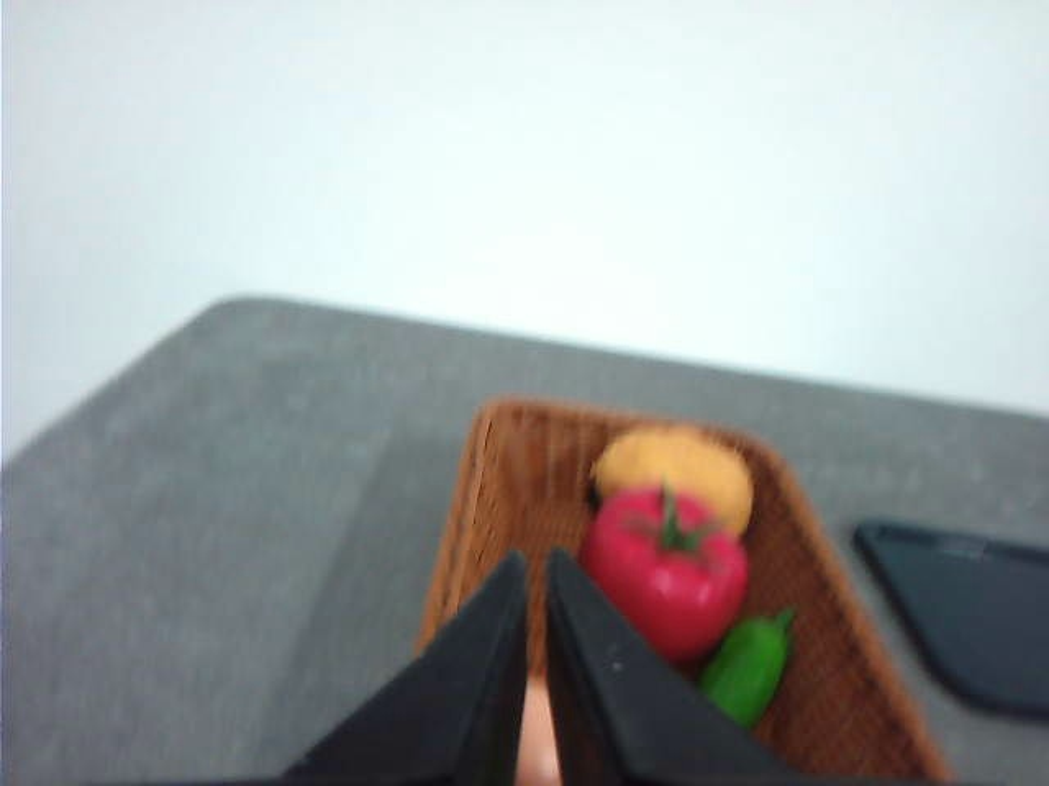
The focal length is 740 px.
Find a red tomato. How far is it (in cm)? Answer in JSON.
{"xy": [667, 569], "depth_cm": 32.7}
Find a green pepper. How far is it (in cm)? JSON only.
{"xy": [741, 678], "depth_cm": 32.1}
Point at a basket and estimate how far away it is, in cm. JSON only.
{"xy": [843, 716], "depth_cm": 30.9}
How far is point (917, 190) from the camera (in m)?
0.716
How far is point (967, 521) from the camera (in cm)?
57.0
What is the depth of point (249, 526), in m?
0.422
